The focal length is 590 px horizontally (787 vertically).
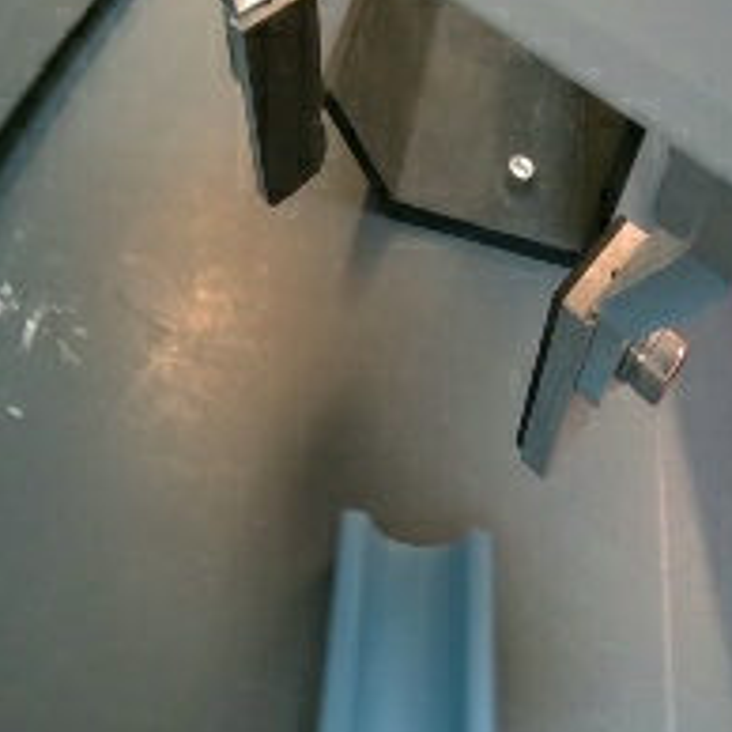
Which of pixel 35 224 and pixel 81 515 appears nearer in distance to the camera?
pixel 81 515

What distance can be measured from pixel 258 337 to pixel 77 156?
100 millimetres

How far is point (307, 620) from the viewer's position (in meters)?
0.16

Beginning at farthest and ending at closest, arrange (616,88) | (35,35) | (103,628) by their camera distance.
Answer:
(35,35)
(103,628)
(616,88)

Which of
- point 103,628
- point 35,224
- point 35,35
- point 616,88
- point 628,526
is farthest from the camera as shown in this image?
point 35,35

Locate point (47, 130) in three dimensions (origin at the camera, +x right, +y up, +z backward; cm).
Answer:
(-12.7, 7.1, -23.9)

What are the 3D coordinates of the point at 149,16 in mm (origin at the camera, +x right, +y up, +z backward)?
(-100, 121, -278)

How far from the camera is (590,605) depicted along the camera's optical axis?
162mm

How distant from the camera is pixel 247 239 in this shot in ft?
0.71

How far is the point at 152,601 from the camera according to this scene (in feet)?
0.51

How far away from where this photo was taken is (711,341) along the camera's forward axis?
0.21 meters

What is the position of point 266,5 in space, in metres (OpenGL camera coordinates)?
(-0.023, 0.064, -0.141)

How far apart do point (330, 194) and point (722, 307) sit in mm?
151

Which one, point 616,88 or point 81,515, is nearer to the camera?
point 616,88

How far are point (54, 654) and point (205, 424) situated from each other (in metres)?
0.06

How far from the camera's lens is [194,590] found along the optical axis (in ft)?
0.52

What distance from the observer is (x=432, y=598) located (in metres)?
0.15

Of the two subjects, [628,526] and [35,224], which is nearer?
[628,526]

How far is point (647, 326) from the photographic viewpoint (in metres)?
0.09

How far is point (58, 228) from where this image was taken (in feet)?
0.71

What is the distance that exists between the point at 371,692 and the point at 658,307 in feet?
0.30

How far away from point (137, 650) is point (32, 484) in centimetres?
5.1

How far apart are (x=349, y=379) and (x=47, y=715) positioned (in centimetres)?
10.8
